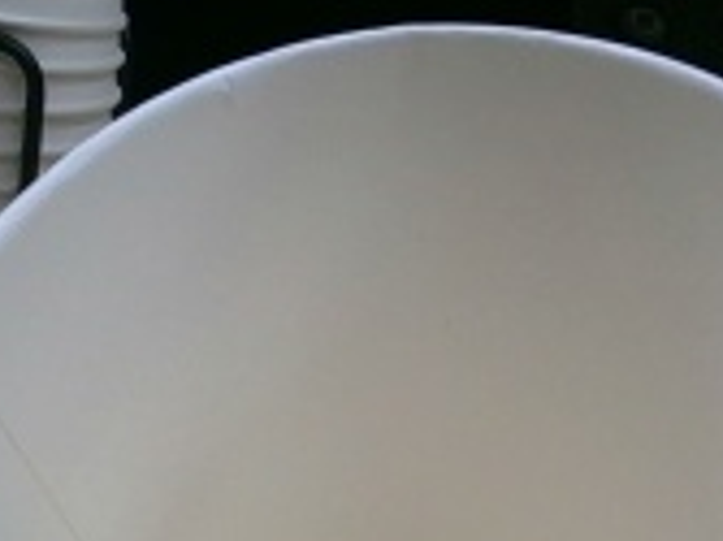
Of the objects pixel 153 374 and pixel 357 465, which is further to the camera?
pixel 357 465

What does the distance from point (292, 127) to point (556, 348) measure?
0.035m

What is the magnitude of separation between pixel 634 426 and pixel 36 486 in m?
0.055

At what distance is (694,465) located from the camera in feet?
0.281

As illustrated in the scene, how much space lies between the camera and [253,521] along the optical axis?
0.360ft

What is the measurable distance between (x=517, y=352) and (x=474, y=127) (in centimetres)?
2.4

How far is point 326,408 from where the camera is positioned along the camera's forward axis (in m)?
0.108

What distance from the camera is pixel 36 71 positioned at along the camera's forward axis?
304mm

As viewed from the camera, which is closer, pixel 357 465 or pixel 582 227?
pixel 582 227

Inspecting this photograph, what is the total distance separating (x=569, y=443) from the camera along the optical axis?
9.9cm

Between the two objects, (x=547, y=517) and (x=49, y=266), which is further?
(x=547, y=517)

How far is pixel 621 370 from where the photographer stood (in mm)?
92

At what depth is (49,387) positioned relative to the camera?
82mm

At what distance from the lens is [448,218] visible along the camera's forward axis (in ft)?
0.315

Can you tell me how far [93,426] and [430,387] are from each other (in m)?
0.038

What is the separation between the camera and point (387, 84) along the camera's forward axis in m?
0.091

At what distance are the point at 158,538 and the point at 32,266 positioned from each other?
1.31 inches

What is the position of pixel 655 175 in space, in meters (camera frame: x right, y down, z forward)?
(0.026, -0.008, 0.085)

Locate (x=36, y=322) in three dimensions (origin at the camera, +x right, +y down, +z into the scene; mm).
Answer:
(-28, 5, 80)

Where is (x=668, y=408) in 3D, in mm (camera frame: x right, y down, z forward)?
(28, 13, 88)
